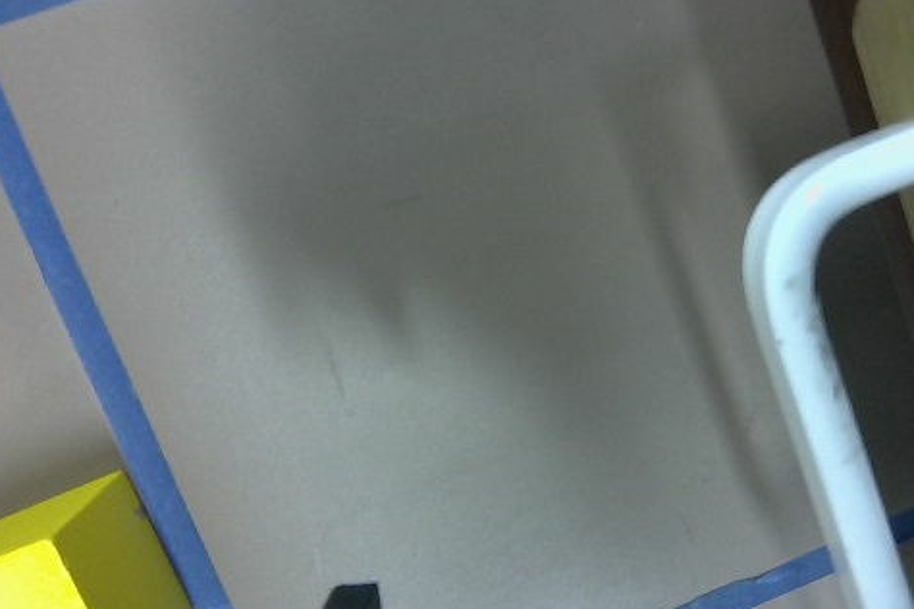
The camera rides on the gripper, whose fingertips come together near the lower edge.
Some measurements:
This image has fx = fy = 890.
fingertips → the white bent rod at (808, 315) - 59 millimetres
